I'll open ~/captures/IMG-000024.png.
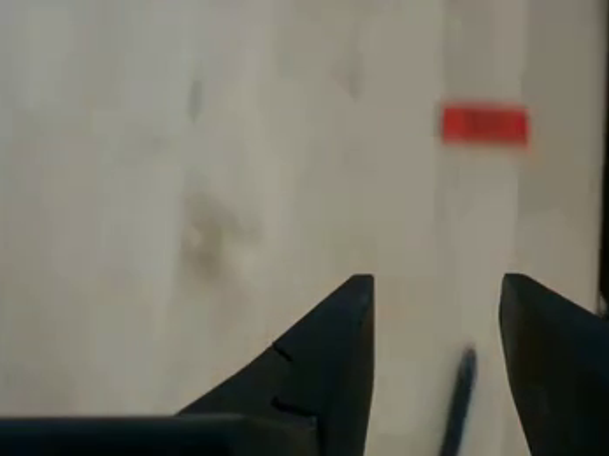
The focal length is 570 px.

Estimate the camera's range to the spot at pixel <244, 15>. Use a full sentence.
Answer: The camera depth at the spot at pixel <244, 15> is 327mm.
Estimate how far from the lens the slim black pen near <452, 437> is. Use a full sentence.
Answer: The slim black pen near <452, 437> has a depth from the camera of 307mm.
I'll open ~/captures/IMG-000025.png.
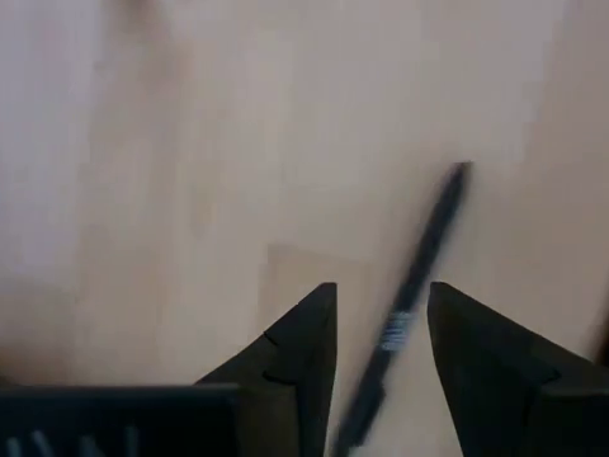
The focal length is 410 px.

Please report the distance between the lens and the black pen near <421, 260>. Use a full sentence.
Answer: The camera sees the black pen near <421, 260> at a depth of 167mm.
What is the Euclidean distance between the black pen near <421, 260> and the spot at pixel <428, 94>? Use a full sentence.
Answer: Measured point to point, the black pen near <421, 260> and the spot at pixel <428, 94> are 66mm apart.
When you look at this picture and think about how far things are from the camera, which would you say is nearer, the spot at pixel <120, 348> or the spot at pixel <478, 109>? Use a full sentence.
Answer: Looking at the spot at pixel <120, 348> and the spot at pixel <478, 109>, what sits nearer the lens is the spot at pixel <478, 109>.
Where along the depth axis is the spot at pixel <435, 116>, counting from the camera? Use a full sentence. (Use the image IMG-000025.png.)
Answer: The spot at pixel <435, 116> has a depth from the camera of 158mm.
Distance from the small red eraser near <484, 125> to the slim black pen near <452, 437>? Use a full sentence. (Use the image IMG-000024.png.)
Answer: The slim black pen near <452, 437> and the small red eraser near <484, 125> are 174mm apart.
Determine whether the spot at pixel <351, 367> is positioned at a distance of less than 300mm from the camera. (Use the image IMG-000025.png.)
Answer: Yes
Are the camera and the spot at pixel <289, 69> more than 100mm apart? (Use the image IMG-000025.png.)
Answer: Yes
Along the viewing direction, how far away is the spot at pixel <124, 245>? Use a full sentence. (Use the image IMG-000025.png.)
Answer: The z-distance from the camera to the spot at pixel <124, 245> is 203mm.
